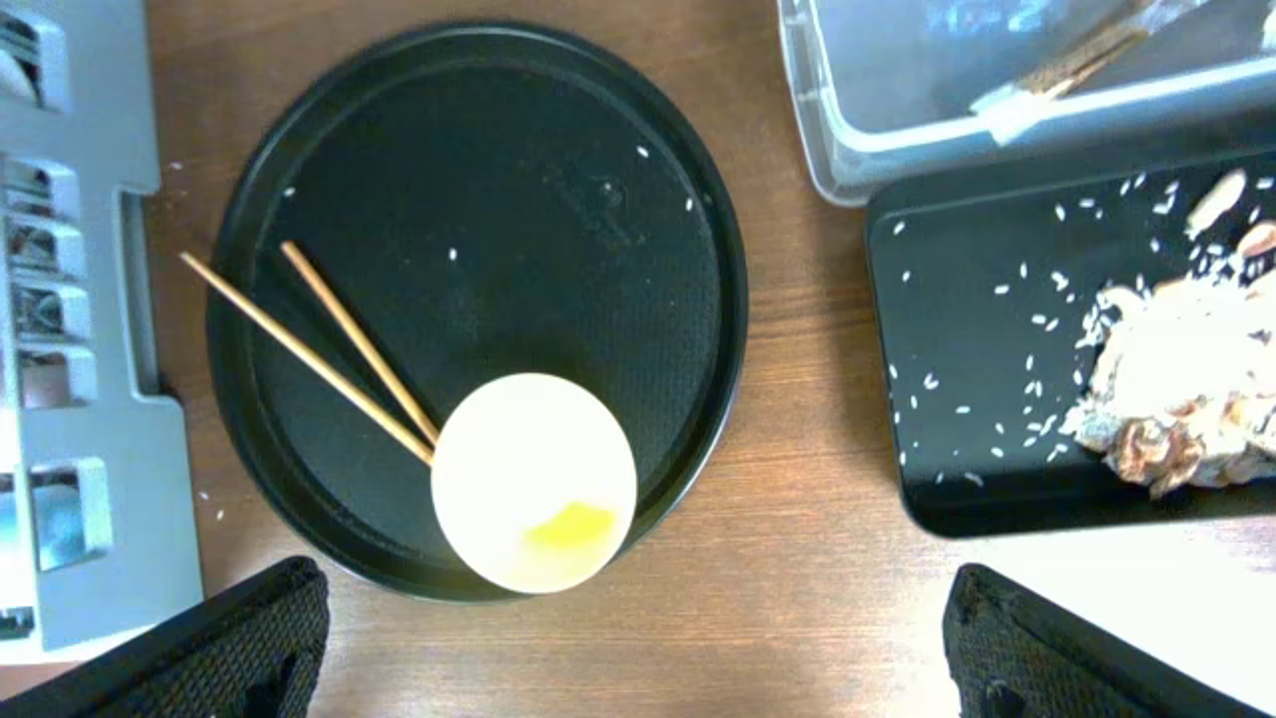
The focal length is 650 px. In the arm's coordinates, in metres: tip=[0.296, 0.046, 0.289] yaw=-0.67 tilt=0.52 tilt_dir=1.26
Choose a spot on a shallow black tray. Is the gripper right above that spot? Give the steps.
Shallow black tray: pixel (981, 226)
Going straight down, the gripper lands at: (734, 442)
Error right in the picture ≈ 0.137 m
Error up in the picture ≈ 0.123 m
Picture right, in the arm's axes = (cos(yaw), sin(yaw)) = (cos(-0.67), sin(-0.67)) = (0.784, -0.621)
Picture up, in the arm's axes = (-sin(yaw), cos(yaw)) = (0.621, 0.784)
Move = error right × picture right + error up × picture up = 0.137 × (0.784, -0.621) + 0.123 × (0.621, 0.784) = (0.184, 0.011) m
New position = tip + move = (0.296, 0.046) + (0.184, 0.011) = (0.480, 0.057) m
Distance to move = √(0.184² + 0.011²) = 0.184 m
Lined up (within 0.02 m)? 0.184 ≥ 0.02, so no
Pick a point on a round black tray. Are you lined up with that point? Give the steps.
Round black tray: pixel (485, 178)
Going straight down, the gripper lands at: (734, 442)
Error right in the picture ≈ -0.158 m
Error up in the picture ≈ 0.167 m
Picture right, in the arm's axes = (cos(yaw), sin(yaw)) = (cos(-0.67), sin(-0.67)) = (0.784, -0.621)
Picture up, in the arm's axes = (-sin(yaw), cos(yaw)) = (0.621, 0.784)
Move = error right × picture right + error up × picture up = -0.158 × (0.784, -0.621) + 0.167 × (0.621, 0.784) = (-0.020, 0.229) m
New position = tip + move = (0.296, 0.046) + (-0.020, 0.229) = (0.276, 0.275) m
Distance to move = √((-0.020)² + 0.229²) = 0.230 m
Lined up (within 0.02 m)? 0.230 ≥ 0.02, so no
